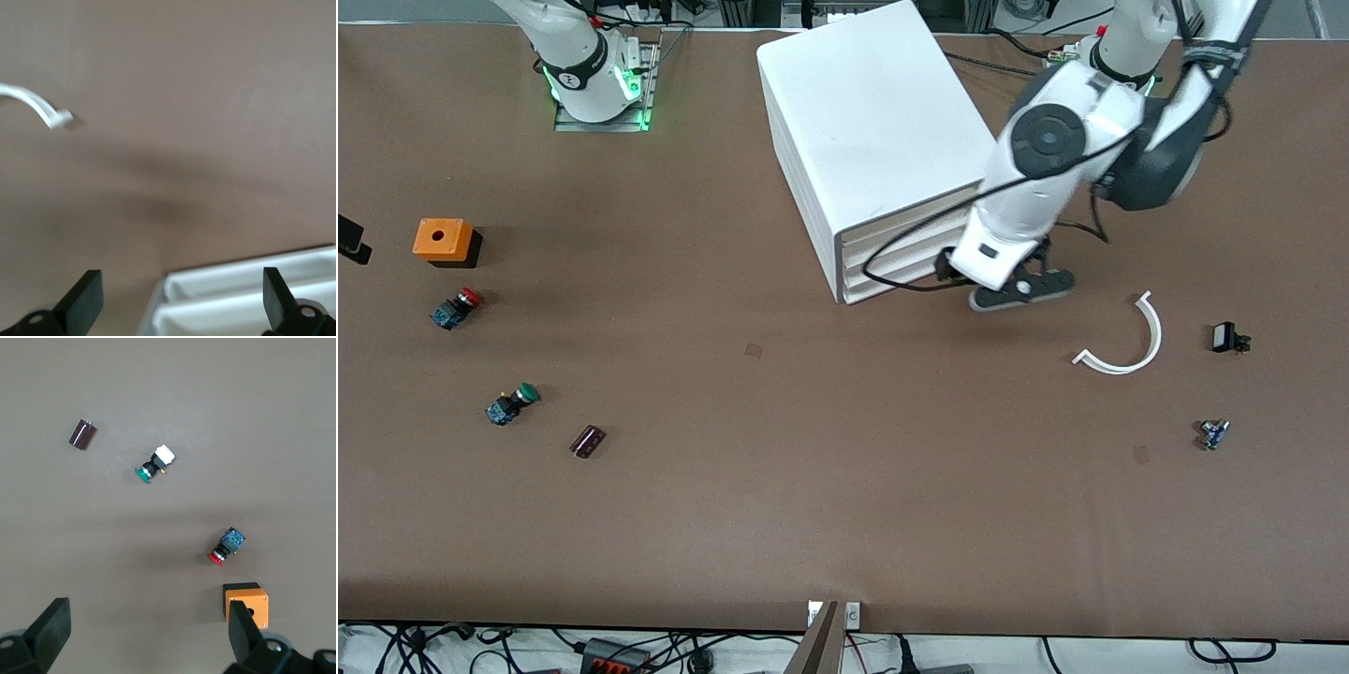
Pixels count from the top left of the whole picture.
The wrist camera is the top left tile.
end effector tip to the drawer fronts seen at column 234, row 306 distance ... 19.1 cm
